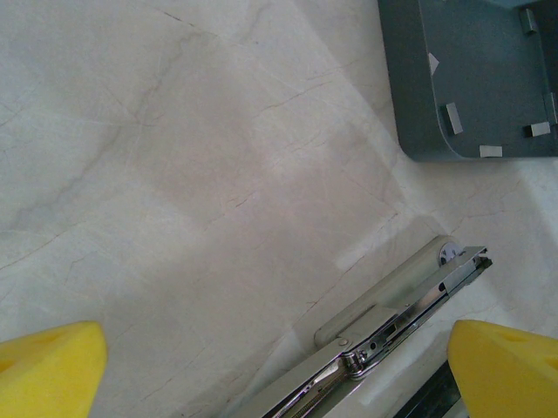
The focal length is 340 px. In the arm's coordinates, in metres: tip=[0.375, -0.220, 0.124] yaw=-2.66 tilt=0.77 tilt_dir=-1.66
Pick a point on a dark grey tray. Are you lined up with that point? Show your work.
Dark grey tray: at (497, 70)
Where the gripper would land if lowered straight down: (186, 306)
Error right in the picture ≈ 0.305 m
Error up in the picture ≈ 0.216 m
Picture right, in the arm's axes = (cos(yaw), sin(yaw)) = (cos(-2.66), sin(-2.66)) = (-0.886, -0.463)
Picture up, in the arm's axes = (-sin(yaw), cos(yaw)) = (0.463, -0.886)
Move = error right × picture right + error up × picture up = 0.305 × (-0.886, -0.463) + 0.216 × (0.463, -0.886) = (-0.170, -0.333) m
New position = tip + move = (0.375, -0.220) + (-0.170, -0.333) = (0.205, -0.553) m
Length of the move = √((-0.170)² + (-0.333)²) = 0.374 m
Lined up (within 0.02 m)? 0.374 ≥ 0.02, so no
